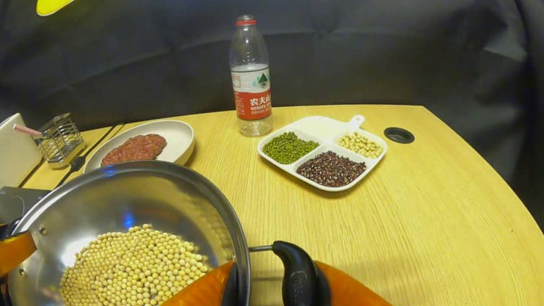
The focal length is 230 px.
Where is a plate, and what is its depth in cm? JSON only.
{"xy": [322, 129], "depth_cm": 36.5}
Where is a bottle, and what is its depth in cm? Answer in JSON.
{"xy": [247, 48], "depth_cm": 30.7}
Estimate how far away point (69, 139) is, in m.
0.383
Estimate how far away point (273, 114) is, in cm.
46.5
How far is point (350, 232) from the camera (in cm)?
21.8
